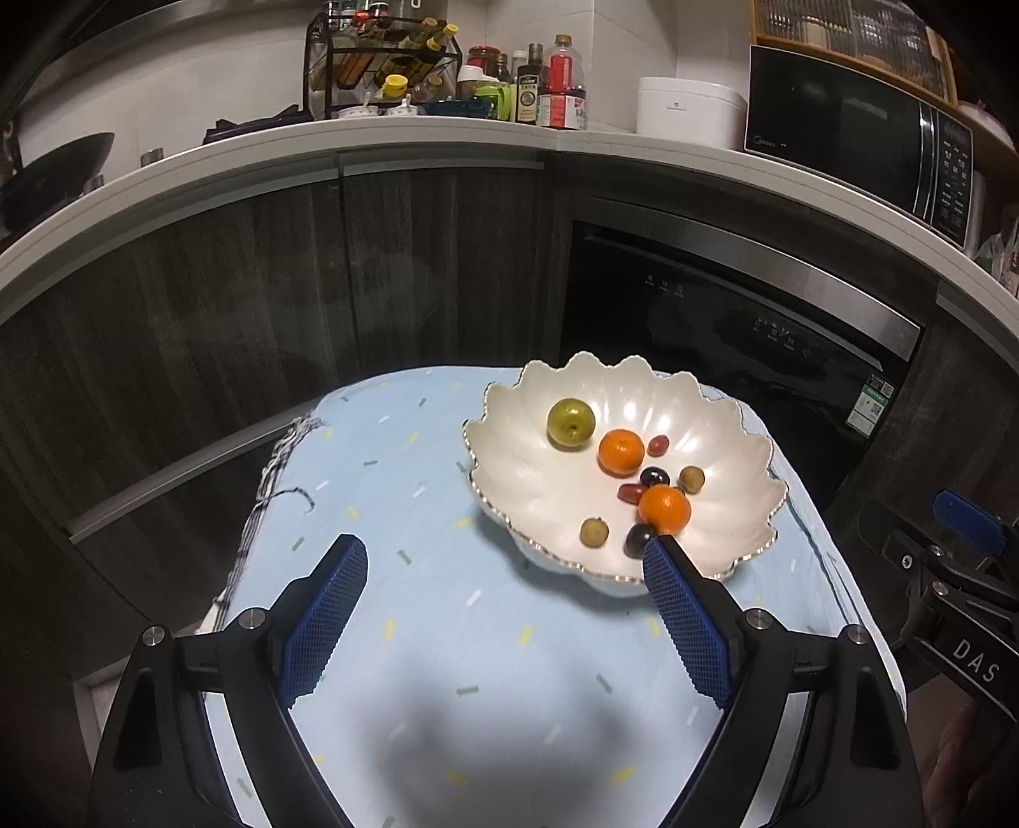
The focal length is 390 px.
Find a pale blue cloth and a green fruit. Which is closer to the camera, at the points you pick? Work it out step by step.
Pale blue cloth: pixel (490, 691), depth ≈ 21.6 cm
Green fruit: pixel (571, 418), depth ≈ 37.3 cm
Comparison: 21.6 < 37.3
Closer to the camera: pale blue cloth
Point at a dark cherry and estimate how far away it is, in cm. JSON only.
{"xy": [638, 530], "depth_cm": 29.0}
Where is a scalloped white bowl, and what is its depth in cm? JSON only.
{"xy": [539, 490], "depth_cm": 35.2}
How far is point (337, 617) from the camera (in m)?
0.087
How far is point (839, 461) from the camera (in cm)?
41.1
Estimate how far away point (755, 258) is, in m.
0.410
